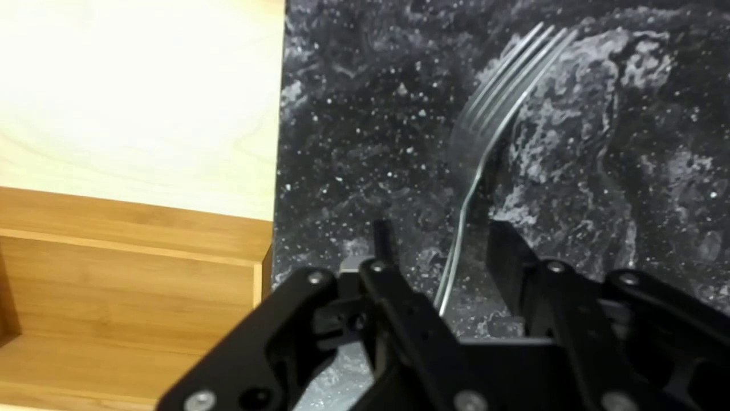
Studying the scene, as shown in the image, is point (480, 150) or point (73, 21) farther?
point (73, 21)

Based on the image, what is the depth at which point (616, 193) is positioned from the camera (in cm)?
17.4

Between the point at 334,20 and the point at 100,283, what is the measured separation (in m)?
0.348

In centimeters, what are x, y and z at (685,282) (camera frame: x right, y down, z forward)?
(14.5, 3.5, 19.1)

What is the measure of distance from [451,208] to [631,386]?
11.0 cm

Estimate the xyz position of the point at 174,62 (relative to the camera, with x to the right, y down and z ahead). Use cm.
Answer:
(-14.1, -10.5, 30.7)

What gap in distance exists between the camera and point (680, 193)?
0.173 metres

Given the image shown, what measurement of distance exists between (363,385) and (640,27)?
0.657 feet

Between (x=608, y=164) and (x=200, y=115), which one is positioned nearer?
(x=608, y=164)

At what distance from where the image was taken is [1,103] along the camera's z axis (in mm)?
321

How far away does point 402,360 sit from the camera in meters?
0.086

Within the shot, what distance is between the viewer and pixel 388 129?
165mm

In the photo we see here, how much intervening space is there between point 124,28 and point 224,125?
9.2 centimetres

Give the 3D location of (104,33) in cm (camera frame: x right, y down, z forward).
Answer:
(-18.8, -12.4, 30.0)

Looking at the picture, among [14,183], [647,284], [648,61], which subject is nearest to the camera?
[647,284]

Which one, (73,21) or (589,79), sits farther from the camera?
(73,21)

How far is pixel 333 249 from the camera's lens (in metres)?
0.188

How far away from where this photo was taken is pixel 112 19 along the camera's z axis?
29.6 centimetres

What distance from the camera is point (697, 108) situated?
159 millimetres

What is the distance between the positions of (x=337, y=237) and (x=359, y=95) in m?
0.063

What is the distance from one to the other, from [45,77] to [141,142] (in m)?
0.078

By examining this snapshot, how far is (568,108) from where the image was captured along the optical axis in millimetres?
160

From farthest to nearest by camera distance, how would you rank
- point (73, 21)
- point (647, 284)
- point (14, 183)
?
point (14, 183) → point (73, 21) → point (647, 284)
